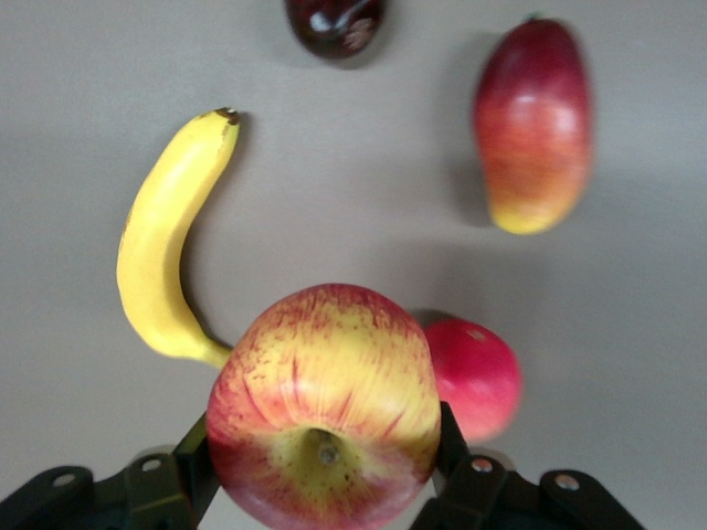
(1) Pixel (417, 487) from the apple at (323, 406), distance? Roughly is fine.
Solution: Roughly 0.04 meters.
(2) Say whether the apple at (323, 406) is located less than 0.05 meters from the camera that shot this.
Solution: No.
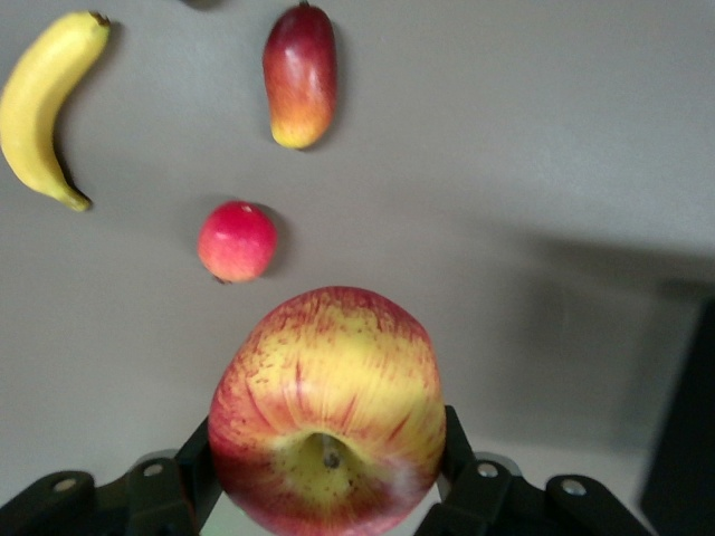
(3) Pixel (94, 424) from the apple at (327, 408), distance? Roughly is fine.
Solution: Roughly 0.58 meters.
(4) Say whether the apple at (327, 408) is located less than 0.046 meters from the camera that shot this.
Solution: No.
